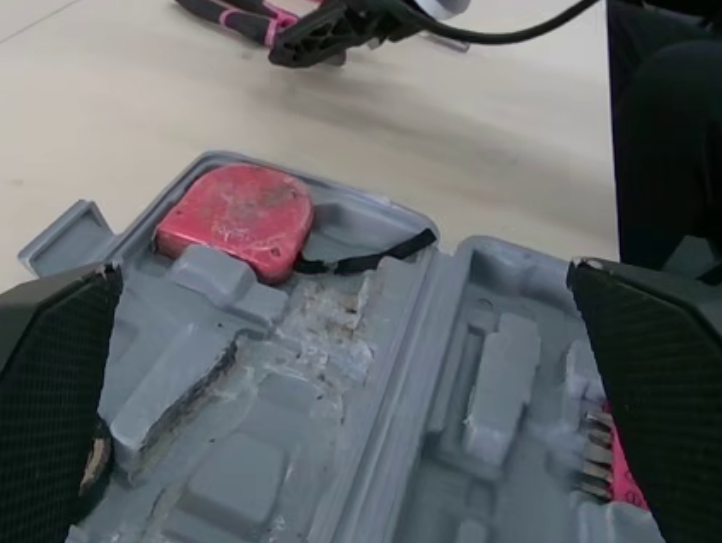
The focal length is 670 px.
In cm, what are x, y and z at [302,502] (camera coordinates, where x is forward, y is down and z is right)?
(21.3, 7.2, -1.9)

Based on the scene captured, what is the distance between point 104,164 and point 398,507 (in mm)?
230

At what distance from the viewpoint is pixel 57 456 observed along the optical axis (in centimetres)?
7.6

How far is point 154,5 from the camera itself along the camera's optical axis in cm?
48.8

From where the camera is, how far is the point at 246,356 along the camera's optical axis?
0.249 m

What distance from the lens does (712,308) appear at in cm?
7.8

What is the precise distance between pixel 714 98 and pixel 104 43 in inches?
27.12

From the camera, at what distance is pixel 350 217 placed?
0.311m

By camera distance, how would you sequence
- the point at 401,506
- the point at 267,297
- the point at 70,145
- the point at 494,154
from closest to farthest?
the point at 401,506 < the point at 267,297 < the point at 70,145 < the point at 494,154

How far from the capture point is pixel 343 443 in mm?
225

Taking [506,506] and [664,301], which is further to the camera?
[506,506]

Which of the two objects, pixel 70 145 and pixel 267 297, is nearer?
pixel 267 297

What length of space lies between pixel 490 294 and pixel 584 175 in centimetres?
14.9

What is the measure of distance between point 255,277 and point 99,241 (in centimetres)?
6.3

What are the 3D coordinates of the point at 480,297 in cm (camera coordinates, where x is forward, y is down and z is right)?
(28.7, 1.1, 4.9)

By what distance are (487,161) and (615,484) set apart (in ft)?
0.699

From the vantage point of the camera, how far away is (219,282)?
262 mm

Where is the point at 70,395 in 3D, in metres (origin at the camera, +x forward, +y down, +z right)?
(0.080, 0.015, -0.035)

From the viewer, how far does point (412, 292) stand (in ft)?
0.900

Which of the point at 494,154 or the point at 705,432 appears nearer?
the point at 705,432

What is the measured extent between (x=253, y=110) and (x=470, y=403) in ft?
0.766

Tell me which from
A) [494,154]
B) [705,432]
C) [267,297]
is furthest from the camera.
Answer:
[494,154]

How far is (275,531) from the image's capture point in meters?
0.204
